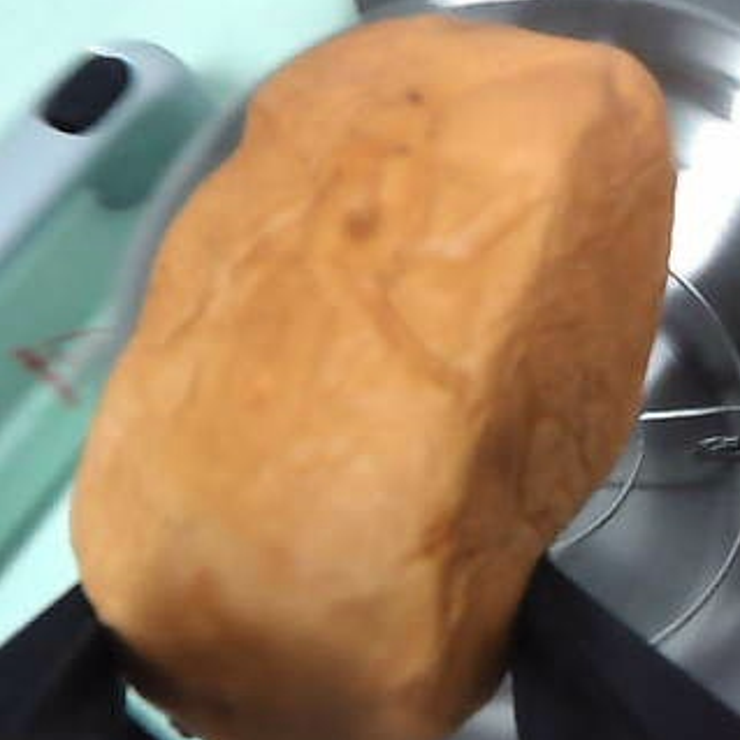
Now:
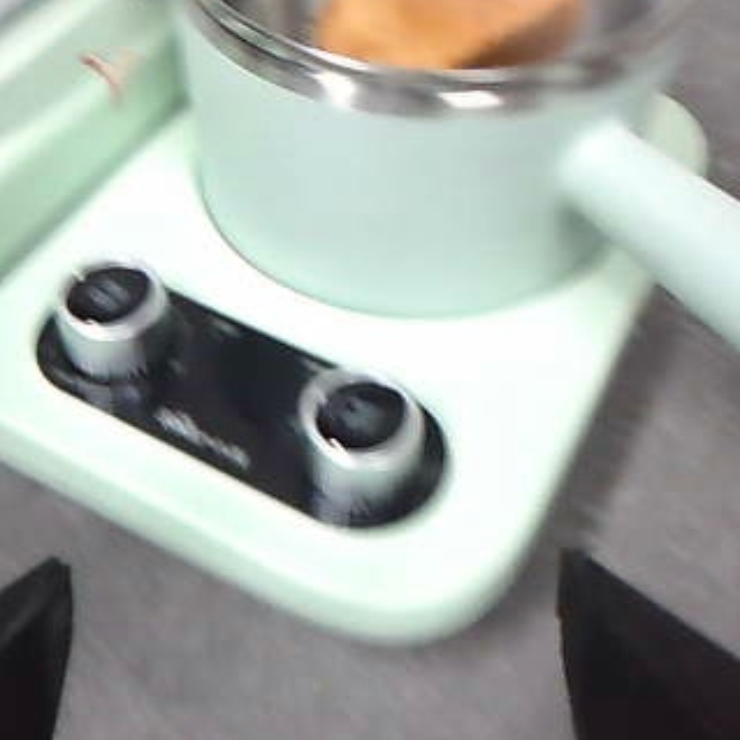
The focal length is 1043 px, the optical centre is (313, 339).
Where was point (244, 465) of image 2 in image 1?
out of view
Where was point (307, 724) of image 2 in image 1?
out of view
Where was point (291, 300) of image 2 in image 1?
out of view
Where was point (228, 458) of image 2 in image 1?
out of view
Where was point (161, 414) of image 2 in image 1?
out of view
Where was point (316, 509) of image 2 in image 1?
out of view
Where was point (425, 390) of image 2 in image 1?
out of view
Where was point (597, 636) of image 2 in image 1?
on the gripper
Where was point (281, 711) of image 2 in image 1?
out of view
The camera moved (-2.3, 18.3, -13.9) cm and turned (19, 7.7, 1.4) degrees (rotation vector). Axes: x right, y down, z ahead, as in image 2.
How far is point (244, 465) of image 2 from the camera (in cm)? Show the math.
In image 1: out of view, so can't triangulate
Depth ≈ 29.7 cm
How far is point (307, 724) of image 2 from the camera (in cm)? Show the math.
In image 1: out of view, so can't triangulate
Depth ≈ 30.5 cm
